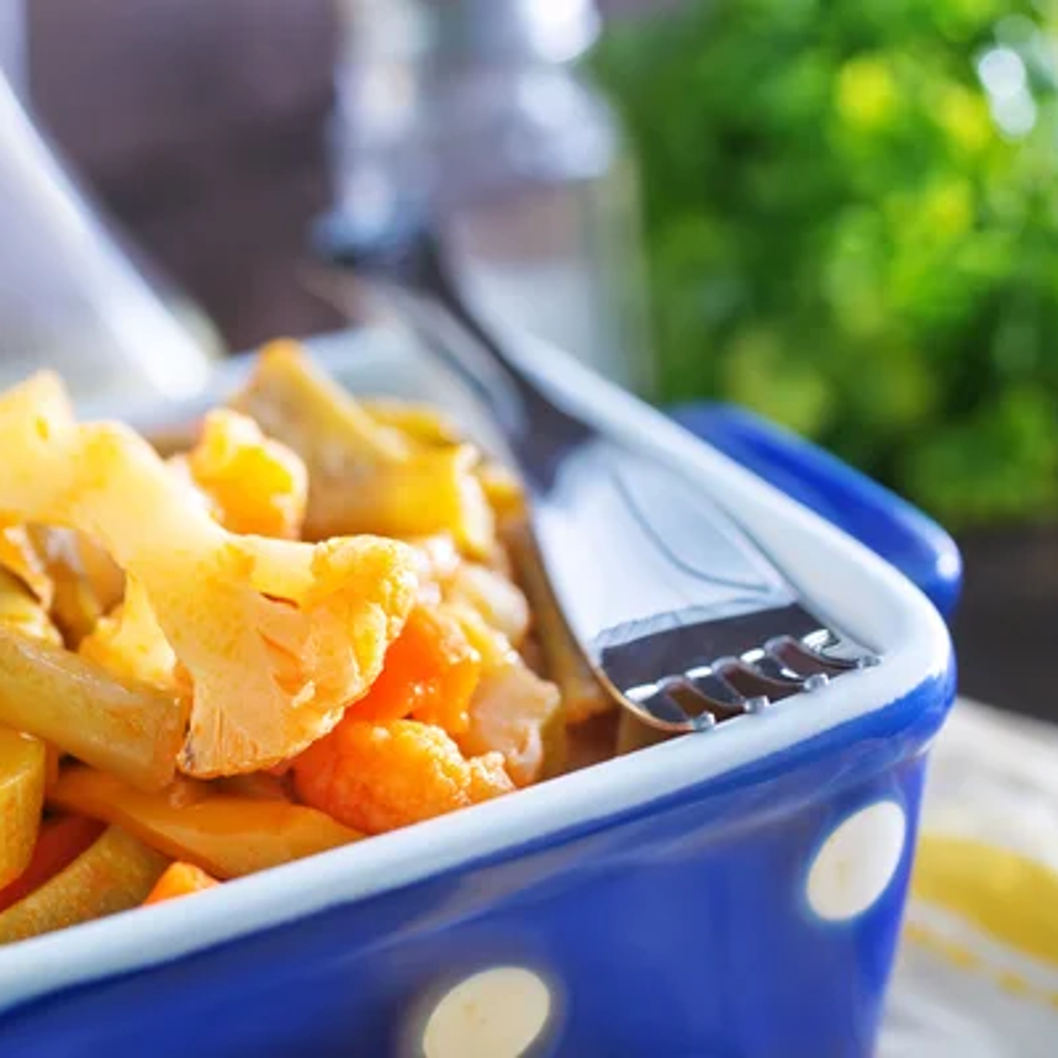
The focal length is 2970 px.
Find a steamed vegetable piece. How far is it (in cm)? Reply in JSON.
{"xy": [207, 585], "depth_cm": 28.6}
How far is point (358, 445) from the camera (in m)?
0.331
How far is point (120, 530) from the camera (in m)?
0.293
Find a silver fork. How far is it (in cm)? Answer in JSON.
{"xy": [620, 530], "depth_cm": 32.2}
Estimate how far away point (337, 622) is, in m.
0.278
